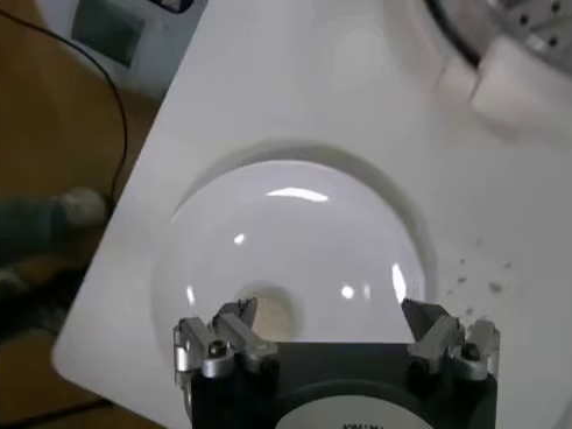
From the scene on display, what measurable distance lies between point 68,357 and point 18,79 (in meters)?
1.141

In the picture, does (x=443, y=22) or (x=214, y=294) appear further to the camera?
(x=214, y=294)

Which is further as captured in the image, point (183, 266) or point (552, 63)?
point (183, 266)

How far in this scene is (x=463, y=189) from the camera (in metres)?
0.429

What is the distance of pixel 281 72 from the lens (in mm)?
435

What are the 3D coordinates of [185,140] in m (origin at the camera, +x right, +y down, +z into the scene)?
(-0.115, -0.086, 0.452)

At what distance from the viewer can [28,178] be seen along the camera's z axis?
1293mm

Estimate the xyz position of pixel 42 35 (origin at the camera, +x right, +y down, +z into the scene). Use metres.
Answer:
(-0.754, -0.555, 1.234)

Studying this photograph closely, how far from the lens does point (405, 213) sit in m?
0.438

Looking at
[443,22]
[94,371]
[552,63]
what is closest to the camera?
[552,63]

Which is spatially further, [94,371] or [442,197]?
[94,371]

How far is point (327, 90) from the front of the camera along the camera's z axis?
432 mm

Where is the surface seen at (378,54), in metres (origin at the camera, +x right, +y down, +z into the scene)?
(0.104, -0.181, 0.423)

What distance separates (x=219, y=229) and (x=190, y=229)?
32mm

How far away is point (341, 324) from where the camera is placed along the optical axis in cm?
45.3

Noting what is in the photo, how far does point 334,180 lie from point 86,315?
34.2 cm

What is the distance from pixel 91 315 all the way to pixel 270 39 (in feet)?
1.282

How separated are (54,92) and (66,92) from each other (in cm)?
4.3

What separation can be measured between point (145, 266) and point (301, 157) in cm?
22.7

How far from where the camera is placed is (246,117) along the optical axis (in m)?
0.443

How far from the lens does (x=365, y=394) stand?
0.129m

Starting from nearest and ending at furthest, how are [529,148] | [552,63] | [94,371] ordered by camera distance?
[552,63] → [529,148] → [94,371]

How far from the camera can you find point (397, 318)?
0.439 metres
